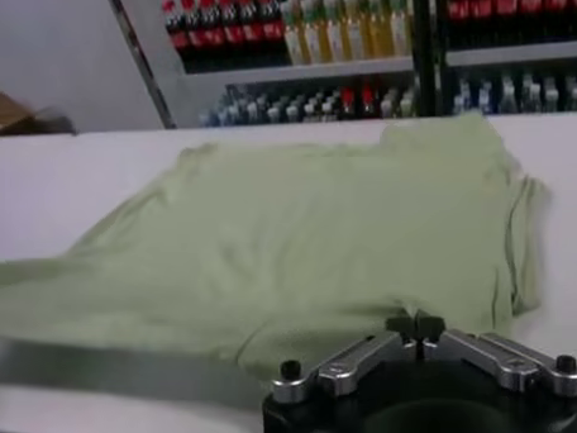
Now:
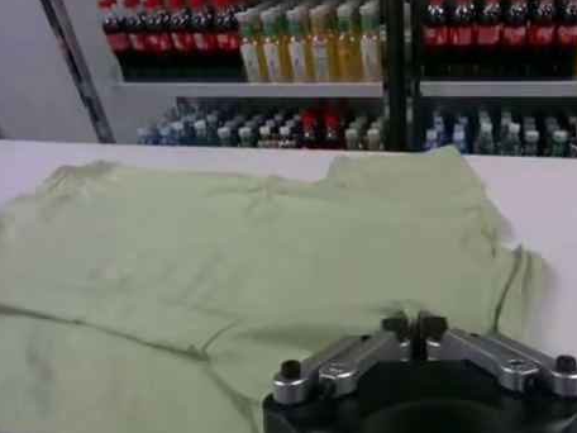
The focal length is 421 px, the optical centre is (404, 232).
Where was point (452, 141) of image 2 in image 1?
[478, 105]
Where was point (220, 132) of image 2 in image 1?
[270, 112]
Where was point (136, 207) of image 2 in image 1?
[246, 173]
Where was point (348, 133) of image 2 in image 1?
[383, 105]
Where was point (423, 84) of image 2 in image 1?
[448, 55]
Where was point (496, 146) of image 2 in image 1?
[519, 107]
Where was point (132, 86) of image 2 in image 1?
[192, 78]
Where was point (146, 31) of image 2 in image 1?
[202, 27]
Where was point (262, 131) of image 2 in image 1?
[307, 108]
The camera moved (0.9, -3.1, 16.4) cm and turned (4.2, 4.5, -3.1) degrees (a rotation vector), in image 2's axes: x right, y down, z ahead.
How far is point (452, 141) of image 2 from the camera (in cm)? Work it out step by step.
Same point in image 1: (478, 105)
Lens distortion: small
With the camera's turn undone = (478, 105) rotated by (-4.2, -4.5, 3.1) degrees = (449, 142)
Shift in x = 449 − 452 = -3 px, too small to triangulate
Estimated depth ≈ 129.4 cm
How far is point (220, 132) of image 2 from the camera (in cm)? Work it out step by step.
Same point in image 1: (270, 112)
Lens distortion: small
With the camera's turn undone = (270, 112) rotated by (-4.2, -4.5, 3.1) degrees = (242, 134)
Shift in x = 242 − 220 = 22 px
Pixels from centre = 242 − 404 = -162 px
Depth = (focal length × move right − pixels from centre × move ahead) ÷ shift = (421 × 0.9 − (-162) × 16.4) ÷ 22 = (378.9 − (-2656.8)) ÷ 22 = 3035.7 ÷ 22 = 138.0 cm
